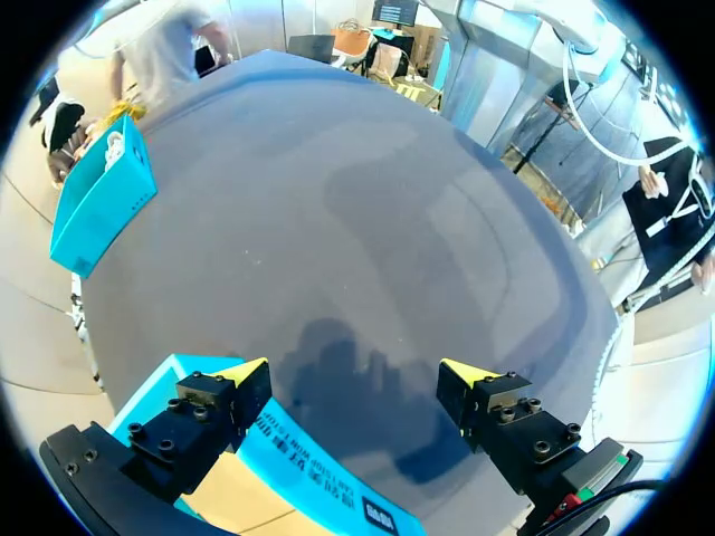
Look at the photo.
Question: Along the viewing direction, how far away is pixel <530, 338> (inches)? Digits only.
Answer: 11.9

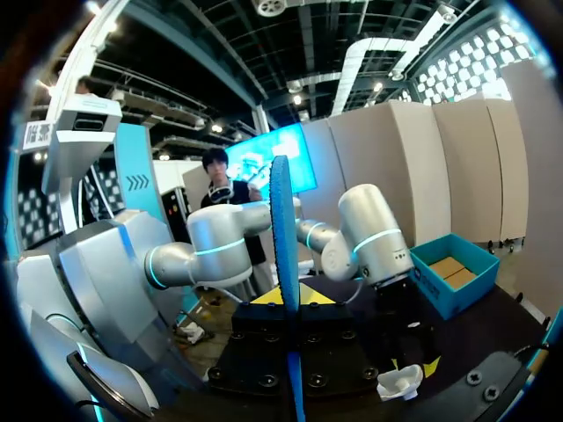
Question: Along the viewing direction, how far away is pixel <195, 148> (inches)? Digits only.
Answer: 199.2

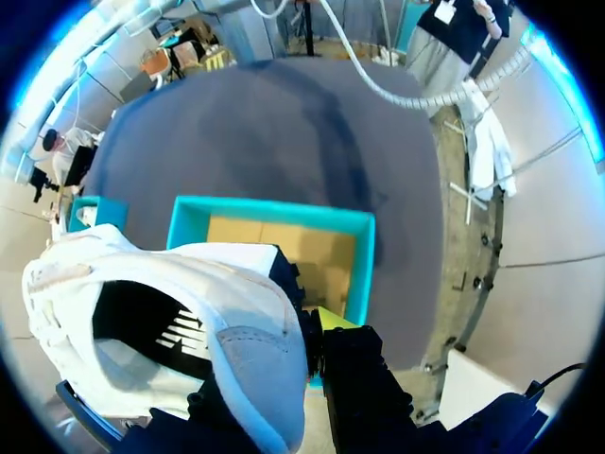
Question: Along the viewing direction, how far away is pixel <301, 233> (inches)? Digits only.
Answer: 17.6

